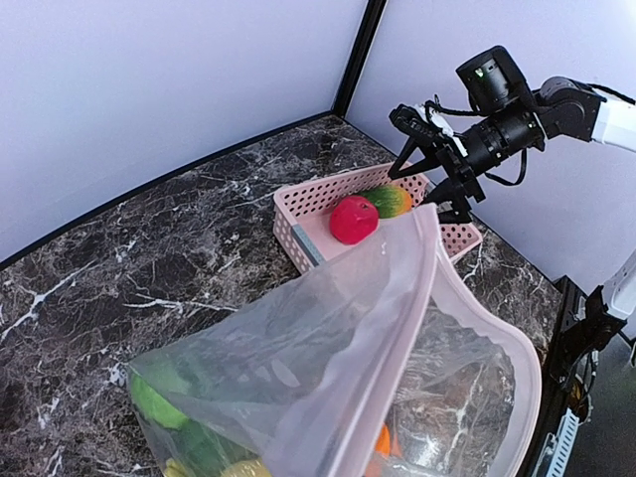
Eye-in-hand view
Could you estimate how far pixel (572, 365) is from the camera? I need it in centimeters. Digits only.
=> 47.2
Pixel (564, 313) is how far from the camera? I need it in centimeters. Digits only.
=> 57.0
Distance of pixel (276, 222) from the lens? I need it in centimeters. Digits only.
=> 49.8
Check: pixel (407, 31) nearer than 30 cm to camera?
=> Nope
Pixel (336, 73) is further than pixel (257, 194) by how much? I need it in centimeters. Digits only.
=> 19.7
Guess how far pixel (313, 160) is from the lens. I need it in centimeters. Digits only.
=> 67.6
